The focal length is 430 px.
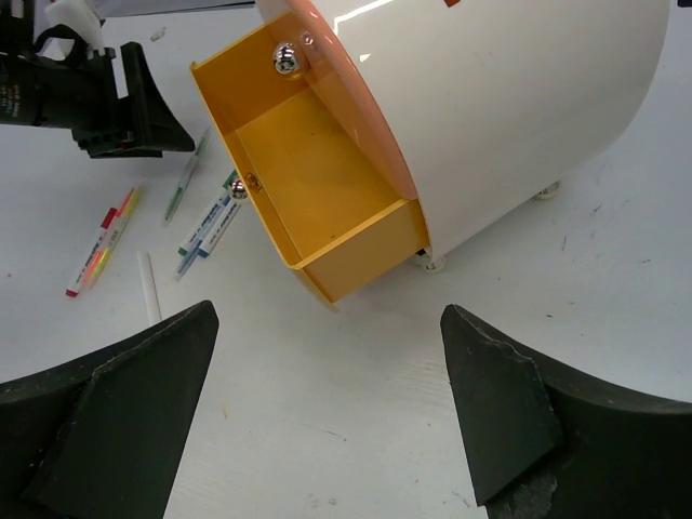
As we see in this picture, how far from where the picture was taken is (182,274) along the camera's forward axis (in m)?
0.48

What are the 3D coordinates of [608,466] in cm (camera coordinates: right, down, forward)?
(3.7, 2.8, 5.9)

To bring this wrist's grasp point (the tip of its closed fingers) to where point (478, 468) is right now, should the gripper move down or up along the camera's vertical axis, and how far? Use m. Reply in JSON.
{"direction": "down", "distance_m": 0.037}

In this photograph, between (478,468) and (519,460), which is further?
(478,468)

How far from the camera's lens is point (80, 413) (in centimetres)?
7.2

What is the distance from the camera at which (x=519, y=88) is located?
0.21 metres

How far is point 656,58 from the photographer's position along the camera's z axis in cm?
24.1

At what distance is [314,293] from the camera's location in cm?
26.7

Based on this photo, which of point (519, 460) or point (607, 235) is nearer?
point (519, 460)

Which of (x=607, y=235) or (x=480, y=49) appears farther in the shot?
(x=607, y=235)

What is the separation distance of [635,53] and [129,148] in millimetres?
434

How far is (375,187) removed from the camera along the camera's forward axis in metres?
0.33

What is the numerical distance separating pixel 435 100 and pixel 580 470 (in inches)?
7.03

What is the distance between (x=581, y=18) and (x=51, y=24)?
439mm

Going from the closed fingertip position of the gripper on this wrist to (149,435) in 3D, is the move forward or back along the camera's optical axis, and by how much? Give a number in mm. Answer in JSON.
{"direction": "back", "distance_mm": 50}

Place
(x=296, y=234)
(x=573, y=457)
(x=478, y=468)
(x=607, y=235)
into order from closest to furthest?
(x=573, y=457)
(x=478, y=468)
(x=296, y=234)
(x=607, y=235)

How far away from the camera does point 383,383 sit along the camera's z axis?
0.37 metres

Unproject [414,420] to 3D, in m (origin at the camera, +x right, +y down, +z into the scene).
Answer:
(0.057, 0.129, 0.353)

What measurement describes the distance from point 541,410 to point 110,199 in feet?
2.02

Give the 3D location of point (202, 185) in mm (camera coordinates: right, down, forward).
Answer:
(-179, -101, 528)

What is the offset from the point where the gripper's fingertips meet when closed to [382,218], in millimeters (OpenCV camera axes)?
(27, -43, 89)

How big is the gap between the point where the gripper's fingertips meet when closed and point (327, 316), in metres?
0.27

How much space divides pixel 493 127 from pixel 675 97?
310mm

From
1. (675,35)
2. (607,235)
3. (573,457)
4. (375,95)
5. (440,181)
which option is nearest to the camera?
(573,457)

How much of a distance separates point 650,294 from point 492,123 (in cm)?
23.0

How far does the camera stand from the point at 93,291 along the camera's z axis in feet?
1.68

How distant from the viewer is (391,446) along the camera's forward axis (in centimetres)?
35.0
